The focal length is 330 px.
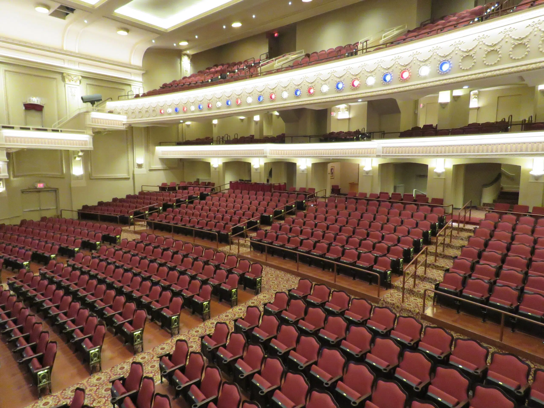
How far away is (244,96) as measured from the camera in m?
14.7

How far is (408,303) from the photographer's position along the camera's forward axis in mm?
6508

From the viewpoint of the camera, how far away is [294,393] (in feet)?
12.9

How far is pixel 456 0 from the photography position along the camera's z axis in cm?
1407

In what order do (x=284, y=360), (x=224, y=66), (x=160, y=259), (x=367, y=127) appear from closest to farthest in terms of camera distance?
(x=284, y=360)
(x=160, y=259)
(x=367, y=127)
(x=224, y=66)

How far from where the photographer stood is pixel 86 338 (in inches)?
217

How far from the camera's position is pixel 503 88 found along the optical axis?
45.1ft

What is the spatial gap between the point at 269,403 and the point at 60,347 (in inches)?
170

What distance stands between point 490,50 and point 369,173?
5949 millimetres

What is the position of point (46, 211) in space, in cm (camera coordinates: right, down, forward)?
(-1043, 34, 1540)

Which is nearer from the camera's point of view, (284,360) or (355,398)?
(355,398)

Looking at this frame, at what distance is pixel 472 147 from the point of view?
10273 millimetres

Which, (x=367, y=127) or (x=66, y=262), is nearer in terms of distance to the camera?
(x=66, y=262)

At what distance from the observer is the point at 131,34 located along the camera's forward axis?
56.2 feet

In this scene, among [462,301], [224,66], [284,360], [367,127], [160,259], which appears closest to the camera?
[284,360]

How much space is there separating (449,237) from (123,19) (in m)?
15.9

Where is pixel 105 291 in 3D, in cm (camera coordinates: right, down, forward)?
(-357, 188, 716)

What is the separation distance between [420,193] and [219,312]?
40.9ft

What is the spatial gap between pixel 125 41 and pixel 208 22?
5262 mm

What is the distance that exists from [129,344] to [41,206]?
1244 cm

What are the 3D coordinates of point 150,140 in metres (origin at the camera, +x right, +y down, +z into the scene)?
(-7.16, -3.75, 19.61)

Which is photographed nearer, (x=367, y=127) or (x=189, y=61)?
(x=367, y=127)

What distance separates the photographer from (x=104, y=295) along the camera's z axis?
23.4 feet
